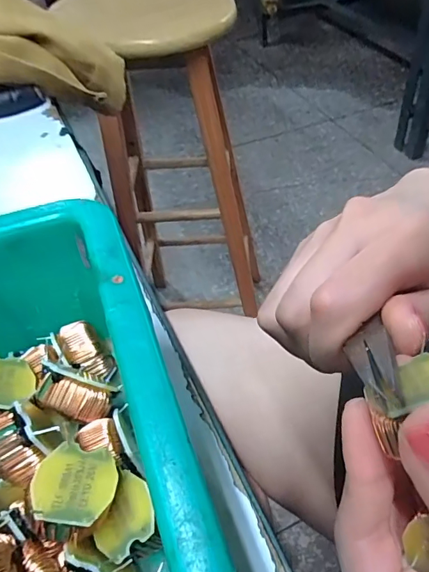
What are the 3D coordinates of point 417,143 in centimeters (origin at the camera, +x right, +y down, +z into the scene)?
(83.7, -55.0, 181.5)

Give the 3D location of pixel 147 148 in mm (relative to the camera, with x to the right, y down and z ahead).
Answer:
(-237, -501, 1944)

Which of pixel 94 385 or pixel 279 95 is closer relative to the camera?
pixel 94 385

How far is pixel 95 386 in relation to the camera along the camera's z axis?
0.182m

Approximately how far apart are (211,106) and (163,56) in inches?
7.72

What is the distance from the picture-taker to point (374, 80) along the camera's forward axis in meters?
2.229

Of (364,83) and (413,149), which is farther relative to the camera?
(364,83)

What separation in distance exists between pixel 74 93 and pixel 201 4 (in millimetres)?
483

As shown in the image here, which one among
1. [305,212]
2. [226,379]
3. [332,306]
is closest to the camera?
[332,306]

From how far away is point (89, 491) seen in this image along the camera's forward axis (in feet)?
0.472

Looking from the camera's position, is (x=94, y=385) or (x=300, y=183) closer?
(x=94, y=385)

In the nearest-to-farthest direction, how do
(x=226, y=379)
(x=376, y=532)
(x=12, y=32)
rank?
(x=376, y=532) → (x=226, y=379) → (x=12, y=32)

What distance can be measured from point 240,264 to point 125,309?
108.8 centimetres

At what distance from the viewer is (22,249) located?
0.662 ft

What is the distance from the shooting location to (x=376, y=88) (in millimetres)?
2170

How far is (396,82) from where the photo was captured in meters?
2.129

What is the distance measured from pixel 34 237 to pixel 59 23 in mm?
434

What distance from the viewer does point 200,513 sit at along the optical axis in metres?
0.098

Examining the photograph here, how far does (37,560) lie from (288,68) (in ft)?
9.238

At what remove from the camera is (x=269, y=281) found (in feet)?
4.534

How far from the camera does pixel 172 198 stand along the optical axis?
1725mm

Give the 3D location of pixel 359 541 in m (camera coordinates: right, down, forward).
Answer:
(0.043, 0.076, 0.112)
